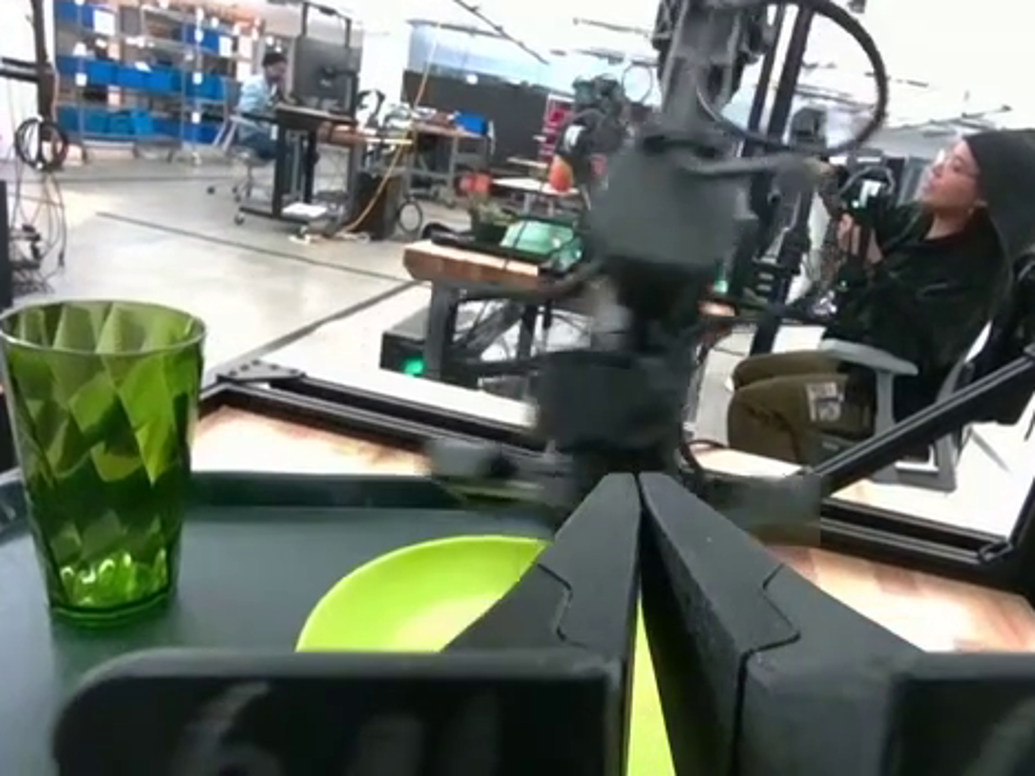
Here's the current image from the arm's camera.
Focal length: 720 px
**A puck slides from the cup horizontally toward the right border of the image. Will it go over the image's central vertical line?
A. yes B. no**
A

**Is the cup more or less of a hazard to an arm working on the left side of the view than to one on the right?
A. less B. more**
B

